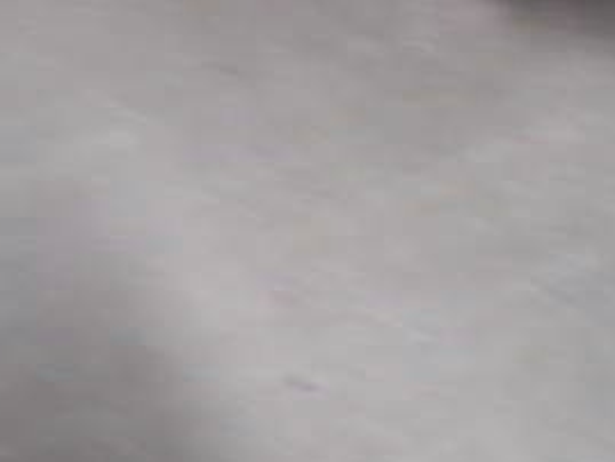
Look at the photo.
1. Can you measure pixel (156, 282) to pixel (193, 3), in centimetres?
13.6
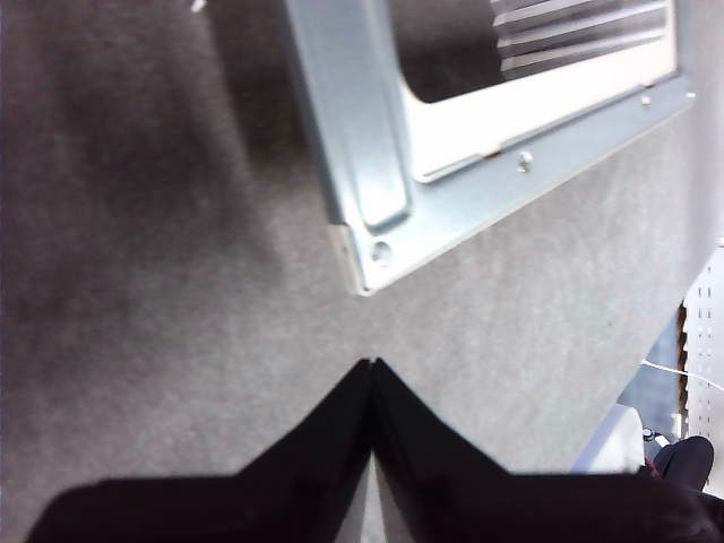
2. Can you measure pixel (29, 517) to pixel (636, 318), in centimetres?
41.5
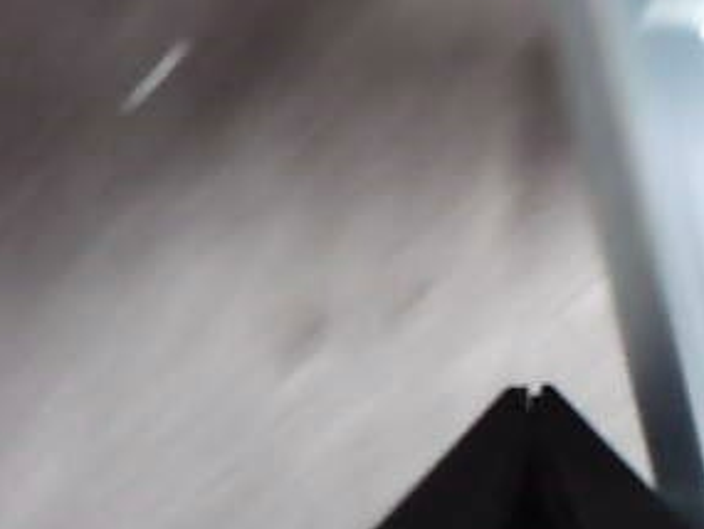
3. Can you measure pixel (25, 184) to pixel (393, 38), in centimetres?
6.5
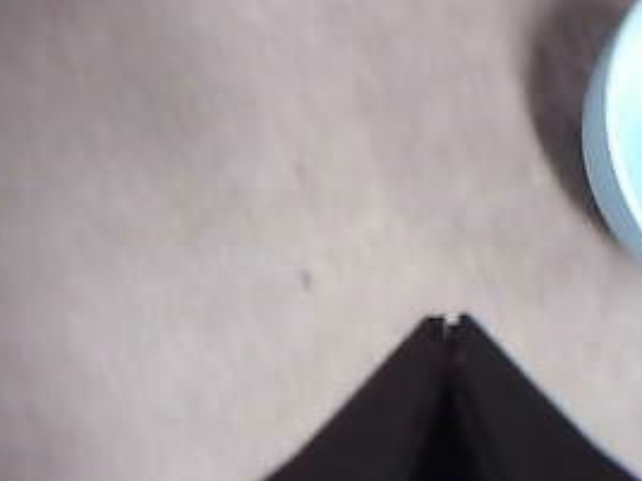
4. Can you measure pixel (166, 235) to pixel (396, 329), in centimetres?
7.8
